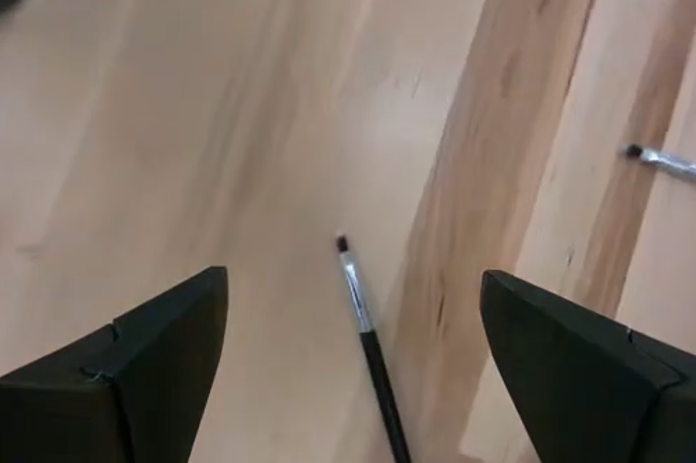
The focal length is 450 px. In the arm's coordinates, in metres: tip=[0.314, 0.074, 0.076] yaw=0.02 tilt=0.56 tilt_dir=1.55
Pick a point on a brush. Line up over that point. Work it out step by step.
Brush: at (368, 348)
Where the gripper would land: (338, 304)
Error right in the picture ≈ 0.012 m
Error up in the picture ≈ -0.017 m
Picture right, in the arm's axes = (cos(yaw), sin(yaw)) = (cos(0.02), sin(0.02)) = (1.000, 0.020)
Picture up, in the arm's axes = (-sin(yaw), cos(yaw)) = (-0.020, 1.000)
Move = error right × picture right + error up × picture up = 0.012 × (1.000, 0.020) + (-0.017) × (-0.020, 1.000) = (0.012, -0.017) m
Goal = tip + move = (0.314, 0.074) + (0.012, -0.017) = (0.326, 0.057) m
Length of the move = √(0.012² + (-0.017)²) = 0.021 m
Lined up already (within 0.02 m)? 0.021 ≥ 0.02, so no
